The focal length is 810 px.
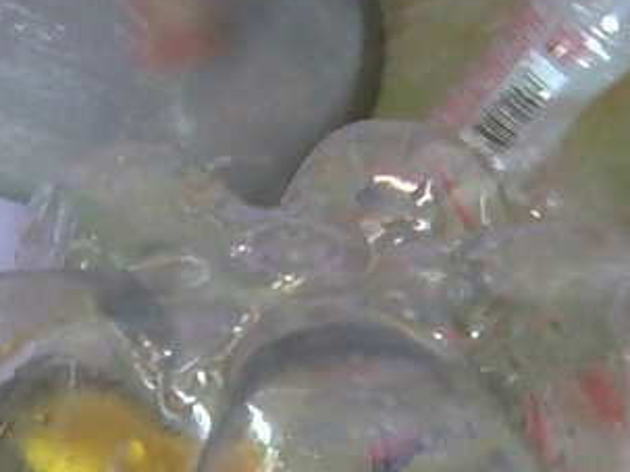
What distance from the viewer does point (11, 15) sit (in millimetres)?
352

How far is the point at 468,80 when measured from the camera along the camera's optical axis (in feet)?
1.22

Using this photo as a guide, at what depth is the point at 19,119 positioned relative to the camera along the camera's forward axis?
381mm

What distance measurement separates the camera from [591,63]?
1.112 ft

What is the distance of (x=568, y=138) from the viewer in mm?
389

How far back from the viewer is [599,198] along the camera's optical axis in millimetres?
366

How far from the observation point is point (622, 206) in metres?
0.36

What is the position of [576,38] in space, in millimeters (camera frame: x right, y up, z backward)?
(103, 76, -334)

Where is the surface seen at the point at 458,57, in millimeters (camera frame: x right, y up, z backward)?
(78, 96, -461)

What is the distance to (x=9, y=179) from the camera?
1.356 feet

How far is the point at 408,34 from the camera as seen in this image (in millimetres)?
500

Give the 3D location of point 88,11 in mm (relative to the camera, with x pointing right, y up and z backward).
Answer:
(-101, 98, -370)

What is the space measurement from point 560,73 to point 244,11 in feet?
0.56
